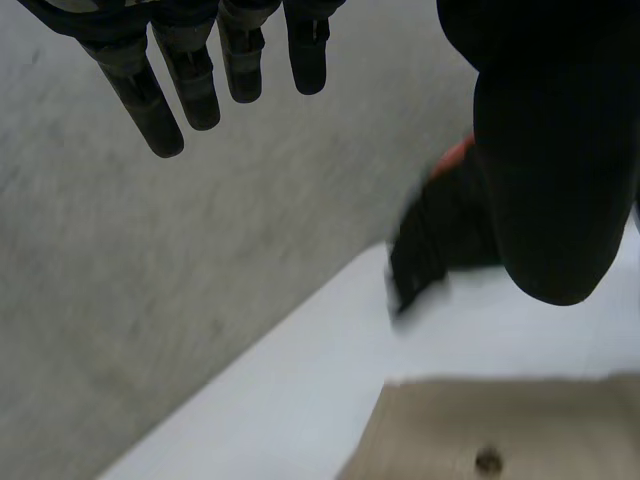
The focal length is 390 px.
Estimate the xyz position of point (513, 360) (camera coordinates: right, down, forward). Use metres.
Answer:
(0.188, 0.115, 0.382)

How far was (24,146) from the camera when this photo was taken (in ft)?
1.800

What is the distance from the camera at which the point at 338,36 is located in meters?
1.016

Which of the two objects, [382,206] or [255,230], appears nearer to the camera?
[255,230]

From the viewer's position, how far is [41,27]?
1.914 ft

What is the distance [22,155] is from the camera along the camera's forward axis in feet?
1.792

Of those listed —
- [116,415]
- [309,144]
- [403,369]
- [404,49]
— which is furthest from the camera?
[404,49]

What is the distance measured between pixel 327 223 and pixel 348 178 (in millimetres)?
142

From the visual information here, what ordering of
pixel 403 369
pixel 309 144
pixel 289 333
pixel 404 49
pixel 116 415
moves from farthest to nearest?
pixel 404 49 → pixel 309 144 → pixel 289 333 → pixel 116 415 → pixel 403 369

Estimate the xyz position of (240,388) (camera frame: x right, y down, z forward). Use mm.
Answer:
(-123, 221, 596)

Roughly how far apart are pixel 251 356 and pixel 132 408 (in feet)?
0.655

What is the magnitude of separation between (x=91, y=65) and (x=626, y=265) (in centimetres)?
79.6

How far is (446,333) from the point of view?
475 mm

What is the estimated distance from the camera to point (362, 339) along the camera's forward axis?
55.8 cm

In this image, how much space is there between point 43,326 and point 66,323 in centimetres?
2.7

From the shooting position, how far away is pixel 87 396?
55.8 cm

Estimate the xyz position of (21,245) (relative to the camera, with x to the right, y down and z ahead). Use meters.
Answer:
(-0.410, 0.003, 0.532)

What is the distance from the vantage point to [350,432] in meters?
0.393

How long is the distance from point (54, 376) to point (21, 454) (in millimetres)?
97

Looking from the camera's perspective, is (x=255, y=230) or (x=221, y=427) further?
(x=255, y=230)

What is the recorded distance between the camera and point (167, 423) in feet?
1.985

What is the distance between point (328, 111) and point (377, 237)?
1.108 ft

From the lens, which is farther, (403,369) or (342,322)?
(342,322)
